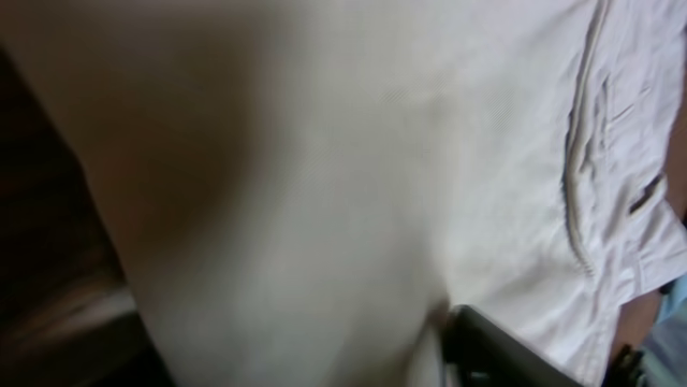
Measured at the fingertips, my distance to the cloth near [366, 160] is 4.4 cm.
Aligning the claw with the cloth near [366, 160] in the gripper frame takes 0.7 cm to the right and 3.6 cm up.
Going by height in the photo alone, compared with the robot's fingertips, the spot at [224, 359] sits lower.
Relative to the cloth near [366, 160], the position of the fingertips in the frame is lower.
